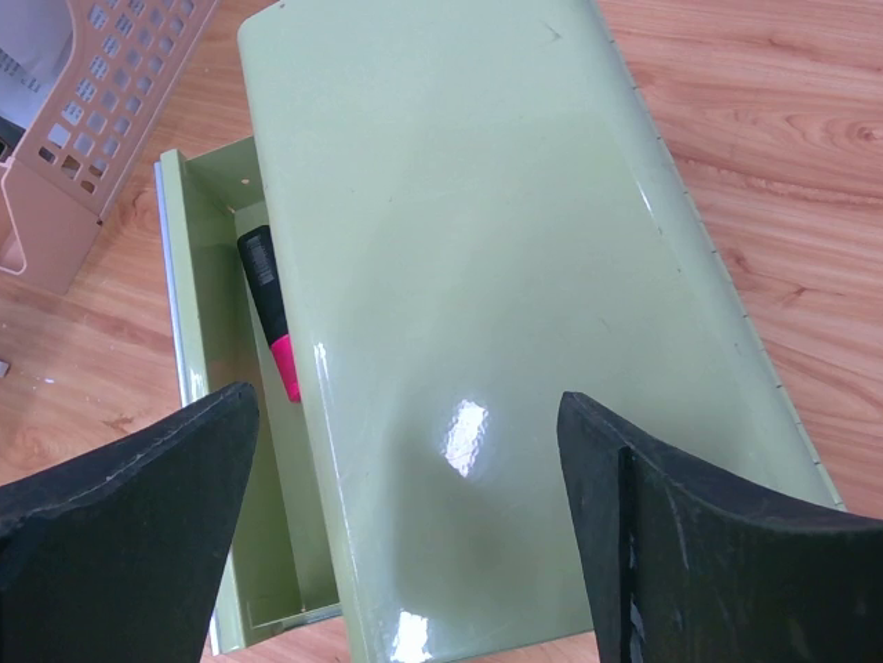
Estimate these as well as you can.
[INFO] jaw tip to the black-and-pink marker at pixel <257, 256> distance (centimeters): 21
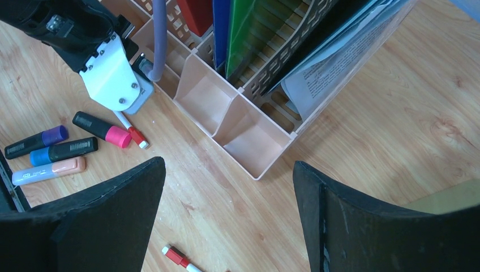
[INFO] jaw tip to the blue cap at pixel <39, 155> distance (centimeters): 38
